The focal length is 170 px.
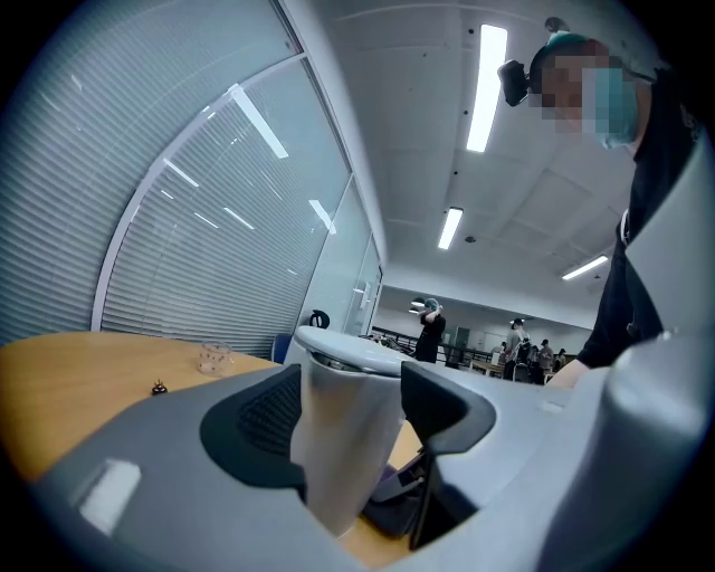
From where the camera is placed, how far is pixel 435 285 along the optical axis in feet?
14.035

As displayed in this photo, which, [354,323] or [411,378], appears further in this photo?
[354,323]

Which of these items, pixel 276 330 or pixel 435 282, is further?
pixel 435 282

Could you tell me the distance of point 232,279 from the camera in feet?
2.154

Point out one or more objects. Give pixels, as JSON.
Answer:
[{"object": "kettle", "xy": [341, 437]}]

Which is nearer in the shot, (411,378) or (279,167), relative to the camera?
(411,378)

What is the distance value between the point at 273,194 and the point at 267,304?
0.594 metres

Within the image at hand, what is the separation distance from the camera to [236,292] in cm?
68.4

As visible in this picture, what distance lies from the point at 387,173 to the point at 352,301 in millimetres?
2267

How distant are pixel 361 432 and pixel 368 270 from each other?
280.3 centimetres

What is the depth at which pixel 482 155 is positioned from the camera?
5.692 ft

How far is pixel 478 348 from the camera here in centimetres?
438.0

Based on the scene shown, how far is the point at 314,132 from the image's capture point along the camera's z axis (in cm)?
88.1

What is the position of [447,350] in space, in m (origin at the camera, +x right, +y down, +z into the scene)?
(2.776, 1.974, 4.503)

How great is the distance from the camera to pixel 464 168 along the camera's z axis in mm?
2043

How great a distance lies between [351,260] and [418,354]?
4.907 ft

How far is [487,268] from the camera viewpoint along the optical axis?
3.907m

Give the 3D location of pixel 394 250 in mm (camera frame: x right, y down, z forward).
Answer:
(1137, -963, 4660)
